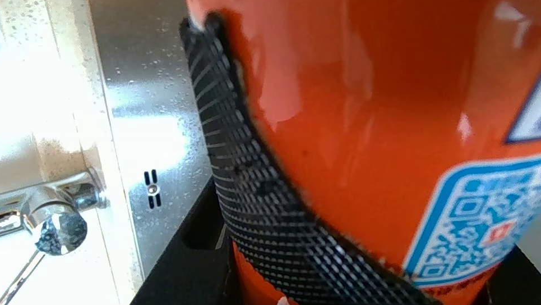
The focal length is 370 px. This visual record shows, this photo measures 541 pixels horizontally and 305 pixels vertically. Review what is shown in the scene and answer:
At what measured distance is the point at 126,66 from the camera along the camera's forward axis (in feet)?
1.231

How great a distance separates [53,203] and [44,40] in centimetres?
18.0

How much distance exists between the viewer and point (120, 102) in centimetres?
38.2

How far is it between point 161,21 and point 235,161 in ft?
1.186

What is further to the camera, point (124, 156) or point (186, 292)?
point (124, 156)

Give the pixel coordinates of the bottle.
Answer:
[387,93]

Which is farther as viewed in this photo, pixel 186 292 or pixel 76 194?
pixel 76 194

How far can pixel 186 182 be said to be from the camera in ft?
1.469

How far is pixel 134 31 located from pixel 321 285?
1.197 feet

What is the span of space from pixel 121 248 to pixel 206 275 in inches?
15.75

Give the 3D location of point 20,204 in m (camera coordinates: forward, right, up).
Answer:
(0.368, -0.241, -0.051)

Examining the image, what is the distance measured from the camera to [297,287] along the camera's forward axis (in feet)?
0.233

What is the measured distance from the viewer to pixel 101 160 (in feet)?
1.296

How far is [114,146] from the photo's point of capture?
1.294 ft

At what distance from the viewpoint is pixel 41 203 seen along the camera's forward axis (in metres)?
0.364

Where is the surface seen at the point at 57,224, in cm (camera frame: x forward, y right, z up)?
(35.1, -19.7, -6.8)

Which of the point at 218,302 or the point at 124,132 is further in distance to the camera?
the point at 124,132

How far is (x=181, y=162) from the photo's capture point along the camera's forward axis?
0.436 metres
